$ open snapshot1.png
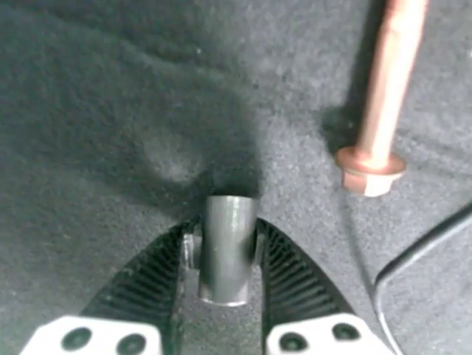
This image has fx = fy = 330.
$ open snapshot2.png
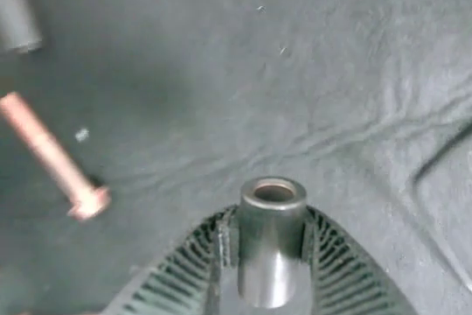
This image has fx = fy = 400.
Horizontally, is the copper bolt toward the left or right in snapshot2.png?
Left
